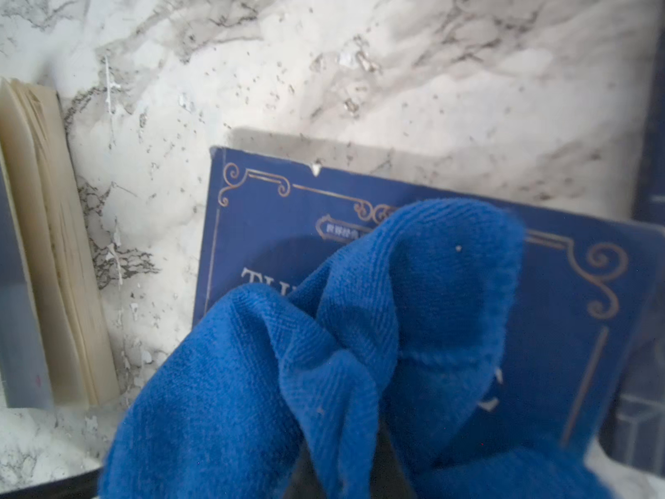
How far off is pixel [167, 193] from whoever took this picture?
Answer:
14.7 cm
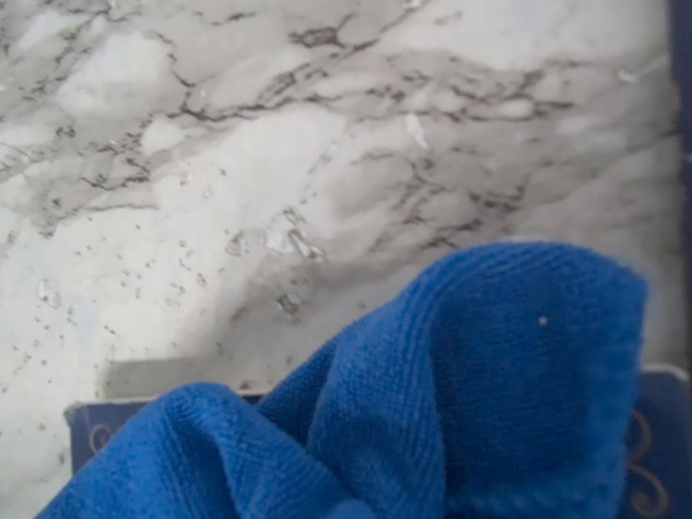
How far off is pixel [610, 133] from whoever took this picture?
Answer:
10.1 cm
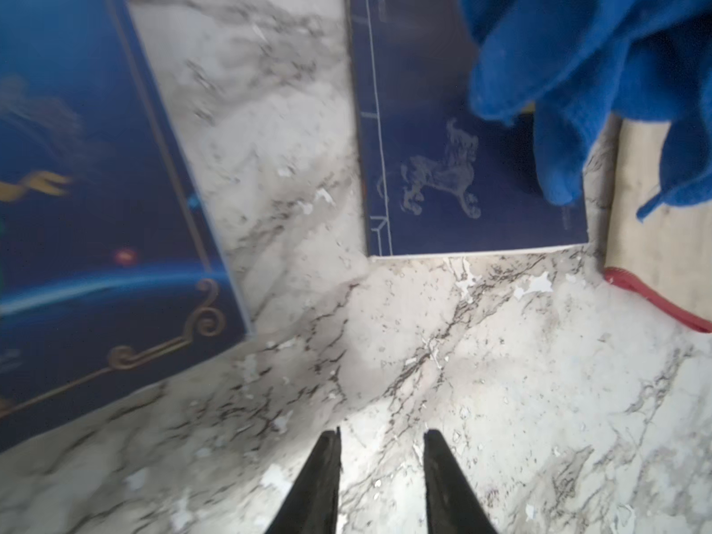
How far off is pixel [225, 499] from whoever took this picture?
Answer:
11.7 cm
